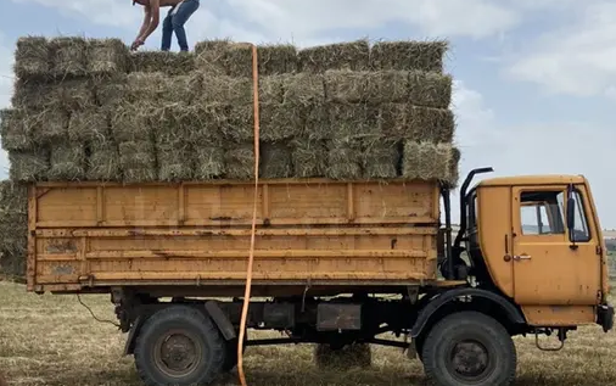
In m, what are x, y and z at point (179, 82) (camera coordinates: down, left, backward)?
(-1.40, 1.63, -10.60)

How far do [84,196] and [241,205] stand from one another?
6.70ft

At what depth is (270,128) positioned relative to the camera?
1039 cm

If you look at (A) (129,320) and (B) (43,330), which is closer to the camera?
(A) (129,320)

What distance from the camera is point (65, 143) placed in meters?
10.6

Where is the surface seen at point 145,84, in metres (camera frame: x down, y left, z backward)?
(-1.38, 2.06, -10.60)

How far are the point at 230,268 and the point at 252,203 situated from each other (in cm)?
86

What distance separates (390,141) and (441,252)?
63.9 inches

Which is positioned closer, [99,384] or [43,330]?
[99,384]

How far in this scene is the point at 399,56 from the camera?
10.7 m

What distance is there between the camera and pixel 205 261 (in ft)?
34.5

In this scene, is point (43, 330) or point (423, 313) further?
point (43, 330)

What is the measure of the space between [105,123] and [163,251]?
1780 millimetres

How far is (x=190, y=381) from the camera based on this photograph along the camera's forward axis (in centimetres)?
1061

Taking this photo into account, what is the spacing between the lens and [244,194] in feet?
34.6

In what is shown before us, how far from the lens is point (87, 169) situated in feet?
34.6

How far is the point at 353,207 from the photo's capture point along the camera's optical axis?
10399 millimetres

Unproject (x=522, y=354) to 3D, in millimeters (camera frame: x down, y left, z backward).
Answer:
(2759, -3658, -14275)

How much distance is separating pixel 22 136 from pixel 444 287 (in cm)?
568

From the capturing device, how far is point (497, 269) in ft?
34.2

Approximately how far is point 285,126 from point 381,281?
2.26 meters
